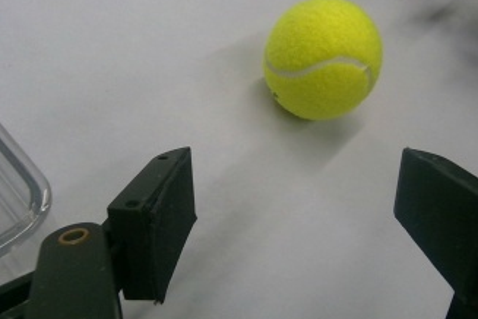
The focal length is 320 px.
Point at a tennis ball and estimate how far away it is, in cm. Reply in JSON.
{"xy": [322, 62], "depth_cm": 15.1}
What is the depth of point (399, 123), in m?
0.23
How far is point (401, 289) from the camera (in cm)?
16.4
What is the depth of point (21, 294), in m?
0.06
